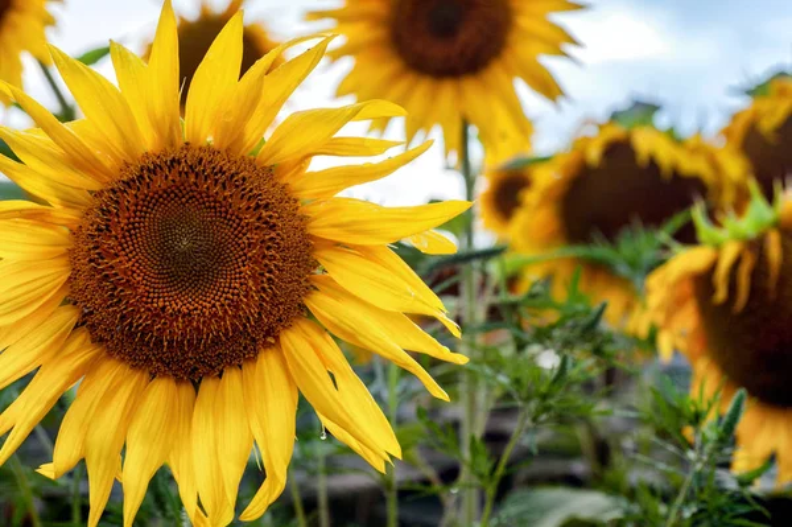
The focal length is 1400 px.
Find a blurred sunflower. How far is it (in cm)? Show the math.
Position in the image: (609, 205)
Opposite edges: (524, 276), (683, 141)
Apparent size = sqrt((683 - 524)^2 + (276 - 141)^2) = 209 px
Actual size ≈ 20.1 cm
Distance = focal length * actual size / apparent size = 1400 * 20.1 / 209 = 134.6 cm
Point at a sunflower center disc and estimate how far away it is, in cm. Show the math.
Position in the image: (189, 262)
Opposite edges: (81, 307), (302, 217)
Apparent size = sqrt((302 - 81)^2 + (307 - 217)^2) = 239 px
Actual size ≈ 11.8 cm
Distance = focal length * actual size / apparent size = 1400 * 11.8 / 239 = 69.1 cm
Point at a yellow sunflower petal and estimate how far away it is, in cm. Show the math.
Position in the image: (376, 219)
Opposite edges: (309, 223), (469, 208)
Apparent size = sqrt((469 - 309)^2 + (223 - 208)^2) = 161 px
Actual size ≈ 7.7 cm
Distance = focal length * actual size / apparent size = 1400 * 7.7 / 161 = 67.0 cm
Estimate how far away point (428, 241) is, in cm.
68.4
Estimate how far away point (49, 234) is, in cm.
68.5
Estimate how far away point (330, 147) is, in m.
0.672
